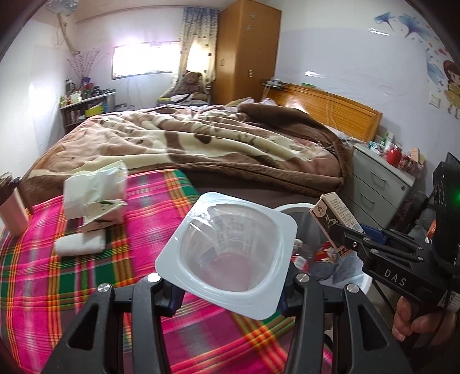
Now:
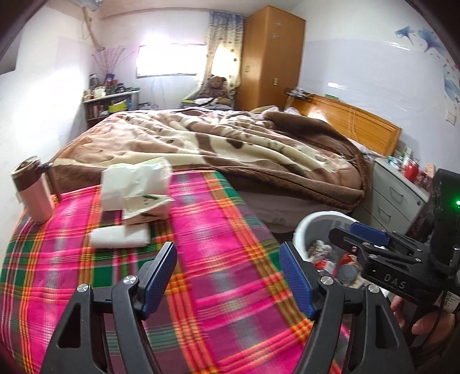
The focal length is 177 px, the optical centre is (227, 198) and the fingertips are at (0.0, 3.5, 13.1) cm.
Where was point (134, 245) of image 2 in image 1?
[92, 251]
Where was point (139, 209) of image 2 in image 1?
[97, 215]
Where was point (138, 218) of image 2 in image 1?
[93, 224]
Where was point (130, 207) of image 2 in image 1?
[90, 214]
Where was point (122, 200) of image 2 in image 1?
[82, 208]
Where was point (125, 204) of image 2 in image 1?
[84, 212]
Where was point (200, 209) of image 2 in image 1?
[156, 211]
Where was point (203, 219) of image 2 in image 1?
[157, 220]
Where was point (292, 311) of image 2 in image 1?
[247, 318]
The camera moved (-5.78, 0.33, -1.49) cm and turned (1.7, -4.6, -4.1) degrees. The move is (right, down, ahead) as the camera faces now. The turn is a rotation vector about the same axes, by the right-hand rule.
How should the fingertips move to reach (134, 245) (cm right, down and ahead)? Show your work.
Same point in image 1: (92, 251)
Lens distortion: too large to triangulate
Estimated depth ≈ 23.4 cm
Right of the camera ≈ -14.0 cm
Down from the camera ≈ 7.1 cm
Offset = (right, down, depth) - fingertips = (-14.0, 7.1, 23.4) - (0.0, 3.5, 13.1) = (-14.0, 3.6, 10.3) cm
Would closing now pinch that exact spot? no
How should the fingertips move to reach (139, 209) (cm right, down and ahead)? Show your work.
Same point in image 1: (97, 215)
Lens distortion: too large to triangulate
Estimated depth ≈ 28.6 cm
Right of the camera ≈ -15.5 cm
Down from the camera ≈ 2.0 cm
Offset = (right, down, depth) - fingertips = (-15.5, 2.0, 28.6) - (0.0, 3.5, 13.1) = (-15.5, -1.5, 15.5) cm
Would closing now pinch that exact spot? no
